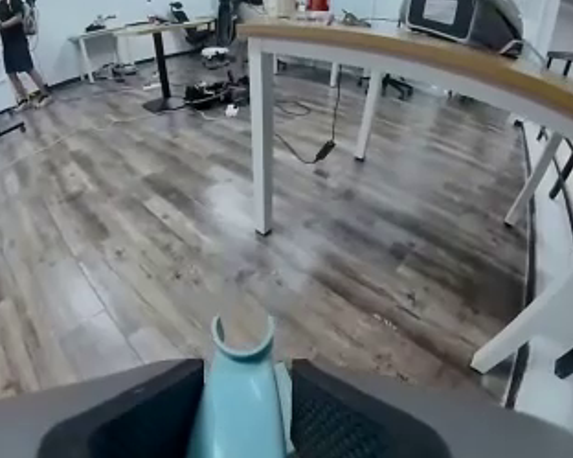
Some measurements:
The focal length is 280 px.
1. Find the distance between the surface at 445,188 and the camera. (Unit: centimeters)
Roughly 154.4 centimeters from the viewpoint.
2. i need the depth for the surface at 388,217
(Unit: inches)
It's 51.1 inches away.
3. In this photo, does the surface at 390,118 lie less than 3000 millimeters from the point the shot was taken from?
Yep.
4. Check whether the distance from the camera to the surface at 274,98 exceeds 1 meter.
Yep.
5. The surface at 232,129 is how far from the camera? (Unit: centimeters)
Close to 196.2 centimeters.
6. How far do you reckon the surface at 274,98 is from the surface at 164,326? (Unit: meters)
2.437 meters or so.
